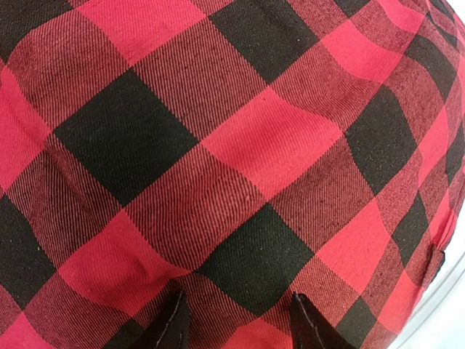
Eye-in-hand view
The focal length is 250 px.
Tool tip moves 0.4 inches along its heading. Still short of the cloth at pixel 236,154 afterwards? yes
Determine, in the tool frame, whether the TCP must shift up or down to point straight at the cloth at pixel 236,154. up
